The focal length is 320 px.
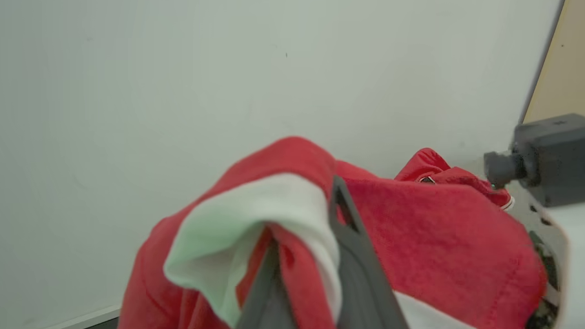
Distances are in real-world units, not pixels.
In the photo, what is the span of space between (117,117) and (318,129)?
1.492 feet

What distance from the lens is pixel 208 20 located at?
0.586 metres

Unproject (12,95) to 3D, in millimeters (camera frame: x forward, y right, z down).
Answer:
(472, -414, -103)

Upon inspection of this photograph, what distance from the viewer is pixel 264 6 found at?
24.89 inches

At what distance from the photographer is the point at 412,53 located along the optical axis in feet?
3.013

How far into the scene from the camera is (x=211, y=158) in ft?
2.254

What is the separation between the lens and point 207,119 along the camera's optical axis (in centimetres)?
65.2

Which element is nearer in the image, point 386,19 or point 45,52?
point 45,52

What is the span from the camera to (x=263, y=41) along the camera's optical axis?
658 millimetres

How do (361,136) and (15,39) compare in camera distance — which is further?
(361,136)

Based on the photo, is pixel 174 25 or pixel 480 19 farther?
pixel 480 19

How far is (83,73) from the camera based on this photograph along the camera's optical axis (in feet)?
1.680

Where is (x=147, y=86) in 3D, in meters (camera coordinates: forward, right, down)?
(0.570, -0.257, -0.139)

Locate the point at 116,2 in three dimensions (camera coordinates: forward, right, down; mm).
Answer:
(501, -278, -257)

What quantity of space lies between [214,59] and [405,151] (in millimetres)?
716

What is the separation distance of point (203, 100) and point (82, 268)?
398mm

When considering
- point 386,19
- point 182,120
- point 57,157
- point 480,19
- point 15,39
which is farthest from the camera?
point 480,19

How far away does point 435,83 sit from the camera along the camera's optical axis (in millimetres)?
1034

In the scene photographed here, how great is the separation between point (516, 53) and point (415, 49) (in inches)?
18.23

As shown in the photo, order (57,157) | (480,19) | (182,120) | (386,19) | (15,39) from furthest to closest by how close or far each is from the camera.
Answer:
(480,19)
(386,19)
(182,120)
(57,157)
(15,39)

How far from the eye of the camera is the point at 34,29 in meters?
0.460

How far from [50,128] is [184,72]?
232mm

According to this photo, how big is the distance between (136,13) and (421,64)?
79.6cm
